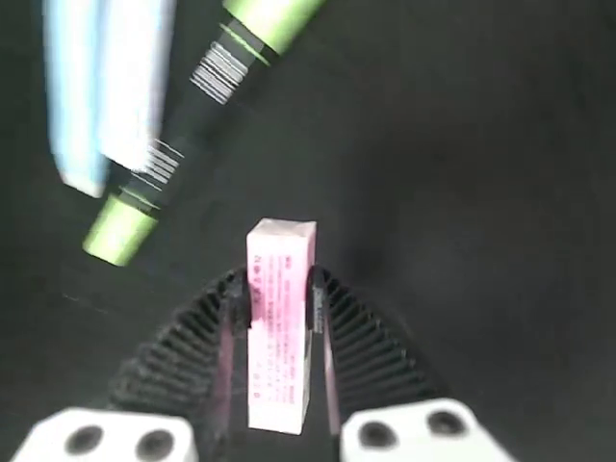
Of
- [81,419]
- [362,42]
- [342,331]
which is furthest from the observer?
[362,42]

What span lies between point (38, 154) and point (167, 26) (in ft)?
0.23

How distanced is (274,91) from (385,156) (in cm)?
4.8

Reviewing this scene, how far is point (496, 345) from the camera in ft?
0.65

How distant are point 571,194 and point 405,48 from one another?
0.09m

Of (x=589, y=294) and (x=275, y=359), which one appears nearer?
(x=275, y=359)

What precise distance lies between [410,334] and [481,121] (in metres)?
0.09

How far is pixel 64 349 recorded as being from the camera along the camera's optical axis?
0.635 ft

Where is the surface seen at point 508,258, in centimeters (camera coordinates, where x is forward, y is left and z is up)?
(18.3, -8.6, -1.4)

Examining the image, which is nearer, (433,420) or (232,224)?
(433,420)

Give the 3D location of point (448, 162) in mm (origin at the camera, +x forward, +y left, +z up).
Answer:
(169, -56, 24)

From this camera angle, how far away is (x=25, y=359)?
195 millimetres

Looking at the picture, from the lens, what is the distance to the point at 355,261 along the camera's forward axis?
0.18 meters

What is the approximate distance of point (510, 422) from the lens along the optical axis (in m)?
0.21

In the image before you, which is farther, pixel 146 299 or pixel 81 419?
pixel 146 299

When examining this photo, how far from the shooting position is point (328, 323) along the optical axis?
0.363ft

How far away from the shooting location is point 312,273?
0.430 feet

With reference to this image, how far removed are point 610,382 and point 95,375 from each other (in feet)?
0.79

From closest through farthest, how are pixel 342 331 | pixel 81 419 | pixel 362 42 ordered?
pixel 81 419
pixel 342 331
pixel 362 42

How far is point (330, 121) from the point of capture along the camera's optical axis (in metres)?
0.16

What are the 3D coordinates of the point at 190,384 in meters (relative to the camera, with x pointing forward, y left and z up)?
(0.089, 0.023, -0.032)

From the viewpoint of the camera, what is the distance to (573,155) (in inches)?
6.64

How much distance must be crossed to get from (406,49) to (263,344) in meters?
0.11
